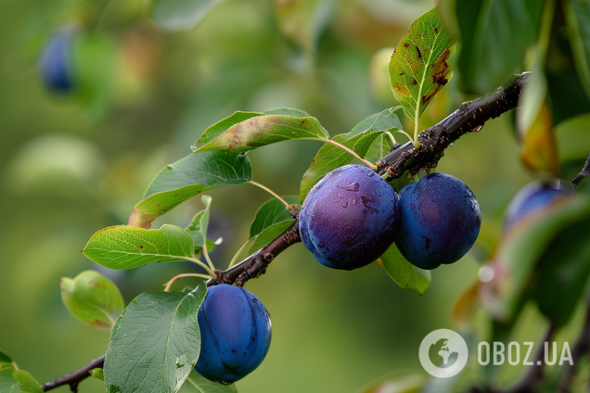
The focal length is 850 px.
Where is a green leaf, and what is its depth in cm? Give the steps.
Position in the image: (262, 133)
Edge pixels: (193, 145), (320, 124)
Size in the image = √((320 − 193)² + (145 − 124)²) = 129 px
Actual size ≈ 5.6 cm
Distance from the camera = focal length × actual size / size in the image = 850 × 5.6 / 129 = 36.9 cm
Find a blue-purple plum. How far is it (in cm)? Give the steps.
Position in the image: (349, 218)
Edge pixels: (320, 261), (378, 174)
Size in the image = √((378 − 320)² + (261 − 174)²) = 105 px
Actual size ≈ 4.3 cm
Distance from the camera = focal length × actual size / size in the image = 850 × 4.3 / 105 = 34.8 cm
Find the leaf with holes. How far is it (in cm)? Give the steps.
Position in the image: (420, 64)
Edge pixels: (407, 116), (435, 8)
Size in the image = √((435 − 407)² + (116 − 8)²) = 112 px
Actual size ≈ 4.8 cm
Distance from the camera = focal length × actual size / size in the image = 850 × 4.8 / 112 = 36.4 cm
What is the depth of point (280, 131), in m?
0.375
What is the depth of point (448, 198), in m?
0.370
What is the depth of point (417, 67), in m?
0.372
